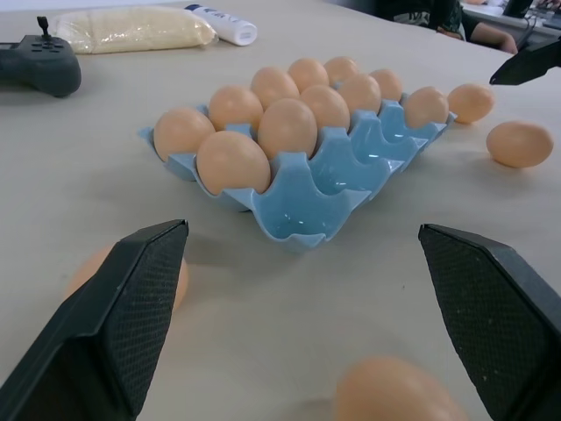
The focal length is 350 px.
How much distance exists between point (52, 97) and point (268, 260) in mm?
270

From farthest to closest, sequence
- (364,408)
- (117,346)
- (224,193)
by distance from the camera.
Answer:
1. (224,193)
2. (364,408)
3. (117,346)

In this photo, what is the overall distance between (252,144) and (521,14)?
60.48 inches

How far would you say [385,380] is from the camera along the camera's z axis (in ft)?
0.366

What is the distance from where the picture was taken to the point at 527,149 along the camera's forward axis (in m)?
0.275

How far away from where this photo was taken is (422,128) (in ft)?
0.931

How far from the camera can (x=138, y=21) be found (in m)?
0.419

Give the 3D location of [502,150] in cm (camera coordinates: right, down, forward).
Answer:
(18.7, -5.1, 28.6)

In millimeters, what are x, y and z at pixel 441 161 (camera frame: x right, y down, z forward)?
(137, -42, 292)

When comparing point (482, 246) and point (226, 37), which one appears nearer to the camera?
point (482, 246)

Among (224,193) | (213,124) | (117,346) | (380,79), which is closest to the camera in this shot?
(117,346)

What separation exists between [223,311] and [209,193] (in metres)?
0.065

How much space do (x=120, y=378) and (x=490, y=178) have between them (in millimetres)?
302

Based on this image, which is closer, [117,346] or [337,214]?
[117,346]

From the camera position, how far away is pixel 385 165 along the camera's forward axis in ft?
0.695

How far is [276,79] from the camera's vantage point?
0.261 meters

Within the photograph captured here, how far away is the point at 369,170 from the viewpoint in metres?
0.223

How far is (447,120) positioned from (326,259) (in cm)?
18.9

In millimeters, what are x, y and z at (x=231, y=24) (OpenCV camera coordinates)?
(-65, -254, 466)

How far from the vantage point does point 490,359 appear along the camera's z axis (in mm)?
70

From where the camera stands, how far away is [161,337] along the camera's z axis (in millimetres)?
82

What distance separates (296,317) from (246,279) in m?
0.033
